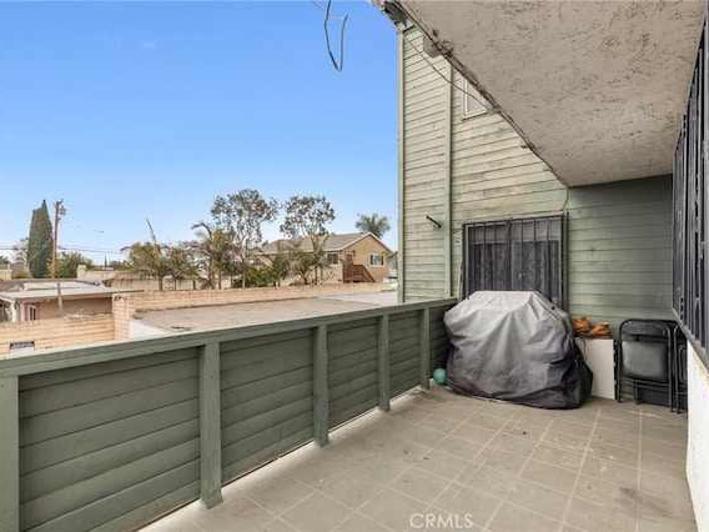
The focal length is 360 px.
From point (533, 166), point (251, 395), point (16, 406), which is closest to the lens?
point (16, 406)

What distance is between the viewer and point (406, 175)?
5765 millimetres

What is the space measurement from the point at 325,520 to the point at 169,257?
14691mm

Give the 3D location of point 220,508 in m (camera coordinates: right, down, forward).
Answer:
(-0.78, 1.41, 2.08)

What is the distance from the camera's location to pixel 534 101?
220 cm

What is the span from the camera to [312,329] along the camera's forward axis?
2.85m

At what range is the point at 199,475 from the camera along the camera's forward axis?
2076 millimetres

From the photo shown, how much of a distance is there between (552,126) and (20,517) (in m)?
3.62

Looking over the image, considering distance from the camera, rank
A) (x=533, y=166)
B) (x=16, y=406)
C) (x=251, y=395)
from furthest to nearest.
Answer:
(x=533, y=166) → (x=251, y=395) → (x=16, y=406)

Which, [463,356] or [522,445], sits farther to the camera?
[463,356]

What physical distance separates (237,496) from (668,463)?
2.96 m

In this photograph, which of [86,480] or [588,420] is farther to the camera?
[588,420]

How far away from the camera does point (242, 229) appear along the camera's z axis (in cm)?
2107

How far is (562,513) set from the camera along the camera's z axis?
2.03 m

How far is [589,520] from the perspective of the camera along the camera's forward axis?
1979 millimetres

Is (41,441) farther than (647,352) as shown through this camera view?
No

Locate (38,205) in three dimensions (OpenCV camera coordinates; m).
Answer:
(-26.73, -5.11, 30.15)

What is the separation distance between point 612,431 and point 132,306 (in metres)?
12.0

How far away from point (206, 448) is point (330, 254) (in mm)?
24573

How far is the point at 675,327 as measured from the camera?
3.59 metres

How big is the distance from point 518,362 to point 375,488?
7.13 feet

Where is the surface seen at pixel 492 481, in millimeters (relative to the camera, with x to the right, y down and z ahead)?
(903, 1413, 2357)

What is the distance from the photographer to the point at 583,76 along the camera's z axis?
74.4 inches
